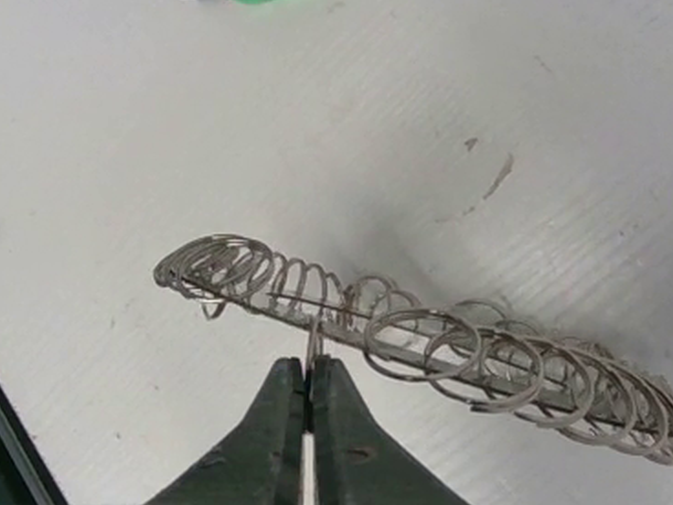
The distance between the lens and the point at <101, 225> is 0.345 m.
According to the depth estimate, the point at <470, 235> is 0.283 m from the camera.
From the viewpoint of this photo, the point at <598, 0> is 0.272 m away.
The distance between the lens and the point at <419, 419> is 0.286 m.
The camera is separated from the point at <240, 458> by 0.094 m.
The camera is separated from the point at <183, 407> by 0.323 m.
